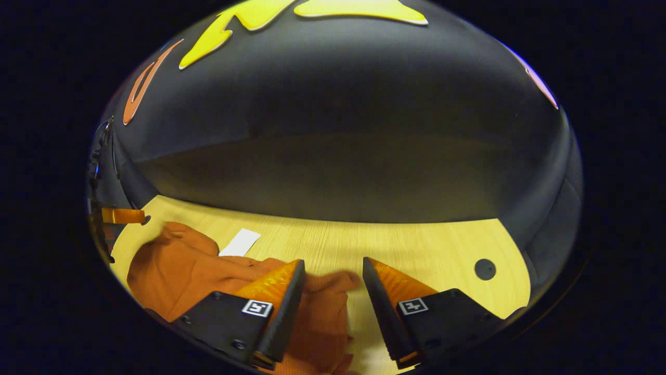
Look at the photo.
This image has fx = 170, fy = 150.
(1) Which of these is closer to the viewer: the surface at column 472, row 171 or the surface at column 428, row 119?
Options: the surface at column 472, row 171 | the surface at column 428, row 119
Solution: the surface at column 428, row 119
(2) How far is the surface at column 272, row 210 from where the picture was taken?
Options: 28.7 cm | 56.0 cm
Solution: 28.7 cm
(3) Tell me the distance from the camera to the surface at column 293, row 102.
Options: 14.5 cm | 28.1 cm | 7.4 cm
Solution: 14.5 cm
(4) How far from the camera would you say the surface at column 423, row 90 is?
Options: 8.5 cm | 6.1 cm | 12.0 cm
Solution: 12.0 cm
